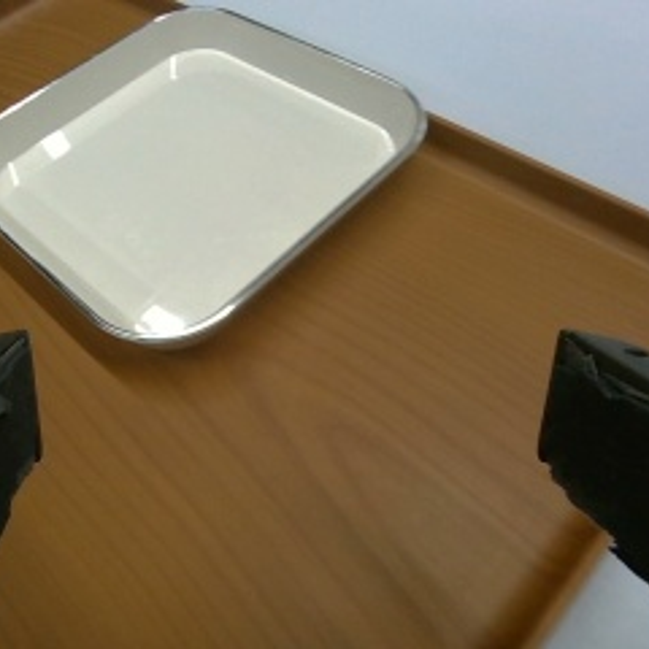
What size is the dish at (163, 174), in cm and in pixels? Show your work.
Actual span ~ 15.1 cm
Edge pixels: (45, 275), (303, 44)
Apparent span = sqrt((303 - 45)**2 + (275 - 44)**2) = 346 px
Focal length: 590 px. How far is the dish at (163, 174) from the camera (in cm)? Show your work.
Distance from the camera = focal length * actual span / apparent span = 590 * 15.1 / 346 = 25.7 cm
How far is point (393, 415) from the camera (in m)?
0.176
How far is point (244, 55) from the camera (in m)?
0.279
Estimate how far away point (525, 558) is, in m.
0.151
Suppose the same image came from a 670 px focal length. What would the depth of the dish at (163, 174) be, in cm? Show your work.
Distance from the camera = focal length * actual span / apparent span = 670 * 15.1 / 346 = 29.2 cm
